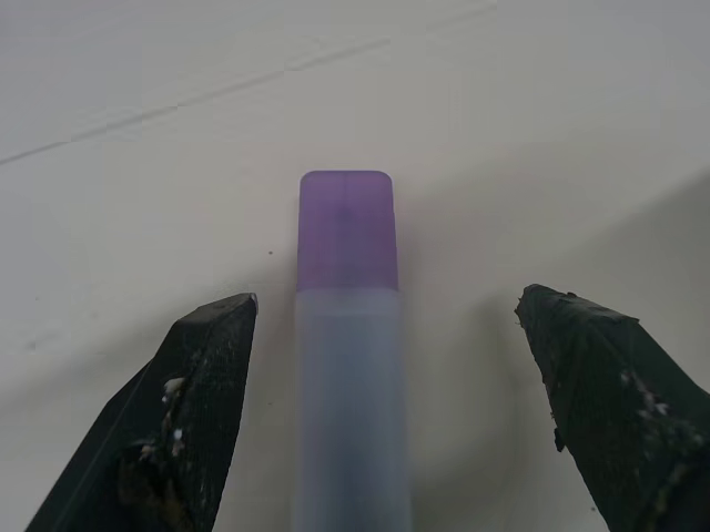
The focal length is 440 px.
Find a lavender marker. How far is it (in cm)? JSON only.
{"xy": [345, 331], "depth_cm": 10.2}
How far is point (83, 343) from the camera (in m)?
0.12
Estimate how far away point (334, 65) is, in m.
0.16
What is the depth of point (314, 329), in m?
0.10
